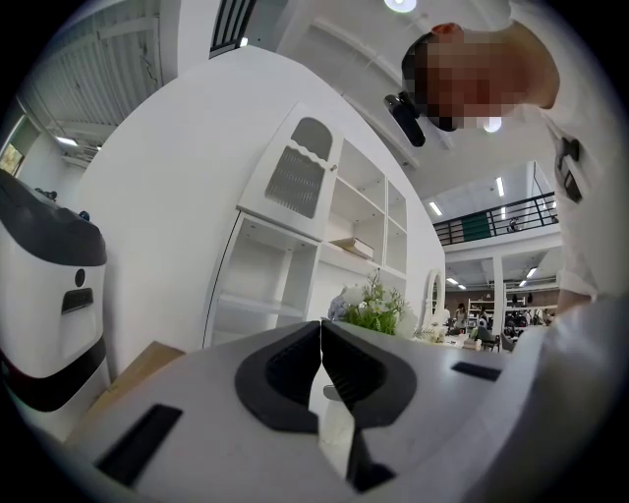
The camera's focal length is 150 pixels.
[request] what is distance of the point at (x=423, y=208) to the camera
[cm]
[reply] 188.7cm
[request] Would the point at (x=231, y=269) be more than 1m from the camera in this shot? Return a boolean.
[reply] false
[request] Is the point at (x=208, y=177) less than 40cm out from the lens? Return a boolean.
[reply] false
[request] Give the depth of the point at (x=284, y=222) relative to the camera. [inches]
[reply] 17.8in
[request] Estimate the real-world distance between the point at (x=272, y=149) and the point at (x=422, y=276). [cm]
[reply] 187.0cm
